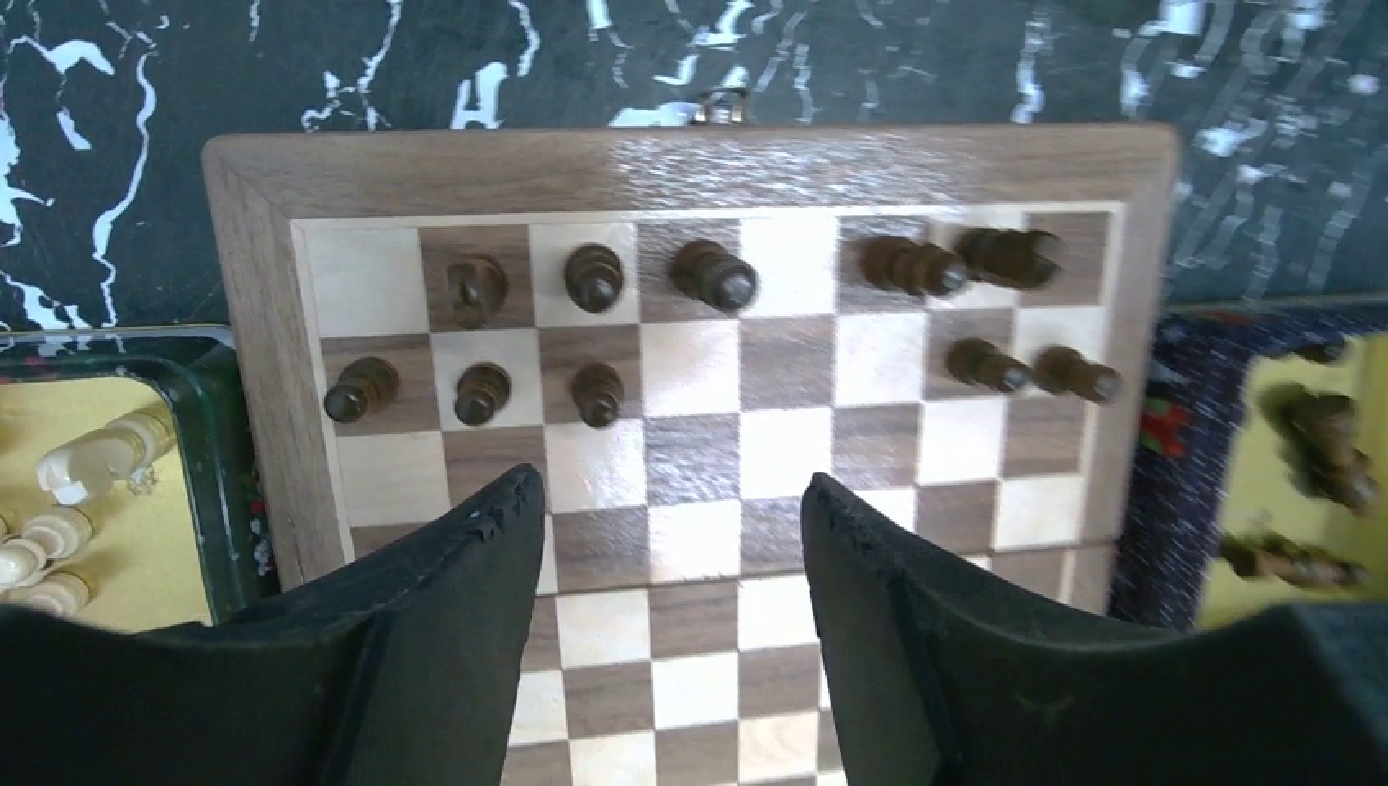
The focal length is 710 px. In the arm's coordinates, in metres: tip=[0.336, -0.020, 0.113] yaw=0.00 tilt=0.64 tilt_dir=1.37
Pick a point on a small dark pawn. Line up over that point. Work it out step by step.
Small dark pawn: at (483, 383)
Going straight down, the gripper lands at: (638, 398)
Offset right in the picture: about -0.044 m
Offset up in the picture: about 0.010 m
Picture right, in the arm's axes = (cos(yaw), sin(yaw)) = (cos(0.00), sin(0.00)) = (1.000, 0.000)
Picture up, in the arm's axes = (-sin(yaw), cos(yaw)) = (0.000, 1.000)
Move = offset right * picture right + offset up * picture up = -0.044 * (1.000, 0.000) + 0.010 * (0.000, 1.000) = (-0.044, 0.010) m
Target = tip + move = (0.336, -0.020) + (-0.044, 0.010) = (0.292, -0.010) m
Distance to move = sqrt((-0.044)^2 + 0.010^2) = 0.045 m
Lined up to begin with (within 0.02 m)? 0.045 >= 0.02, so no
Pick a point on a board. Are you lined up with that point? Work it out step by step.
Board: at (671, 695)
Going straight down, the gripper lands at: (638, 398)
Offset right in the picture: about 0.010 m
Offset up in the picture: about -0.109 m
Picture right, in the arm's axes = (cos(yaw), sin(yaw)) = (cos(0.00), sin(0.00)) = (1.000, 0.000)
Picture up, in the arm's axes = (-sin(yaw), cos(yaw)) = (0.000, 1.000)
Move = offset right * picture right + offset up * picture up = 0.010 * (1.000, 0.000) + (-0.109) * (0.000, 1.000) = (0.010, -0.109) m
Target = tip + move = (0.336, -0.020) + (0.010, -0.109) = (0.346, -0.129) m
Distance to move = sqrt(0.010^2 + (-0.109)^2) = 0.109 m
Lined up (within 0.02 m)? 0.109 >= 0.02, so no
